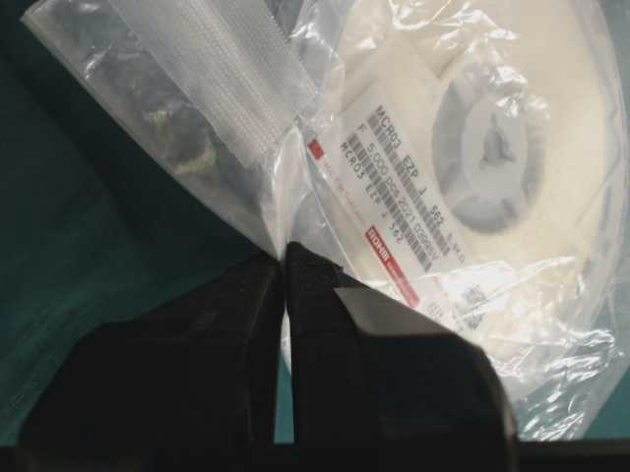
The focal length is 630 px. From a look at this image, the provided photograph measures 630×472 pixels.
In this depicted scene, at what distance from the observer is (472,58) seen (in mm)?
199

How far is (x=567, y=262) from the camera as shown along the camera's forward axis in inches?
9.24

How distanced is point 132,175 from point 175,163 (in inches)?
0.63

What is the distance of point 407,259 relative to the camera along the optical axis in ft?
0.627

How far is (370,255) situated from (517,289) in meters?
0.065

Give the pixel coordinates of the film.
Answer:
(394,247)

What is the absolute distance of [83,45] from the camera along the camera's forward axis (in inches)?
6.12

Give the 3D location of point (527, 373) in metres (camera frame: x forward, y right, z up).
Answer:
(0.224, 0.080, -0.051)

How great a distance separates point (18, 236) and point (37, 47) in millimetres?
52

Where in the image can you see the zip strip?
[231, 83]

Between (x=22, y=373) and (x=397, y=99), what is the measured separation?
0.408 ft

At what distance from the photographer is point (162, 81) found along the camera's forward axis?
160mm

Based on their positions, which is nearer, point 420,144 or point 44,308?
point 44,308

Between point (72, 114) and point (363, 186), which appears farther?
point (363, 186)

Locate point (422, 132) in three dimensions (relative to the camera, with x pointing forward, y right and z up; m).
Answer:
(0.191, 0.037, 0.030)

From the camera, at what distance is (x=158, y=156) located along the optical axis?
164 millimetres

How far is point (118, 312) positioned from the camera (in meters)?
0.148

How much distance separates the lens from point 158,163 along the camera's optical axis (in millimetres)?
165
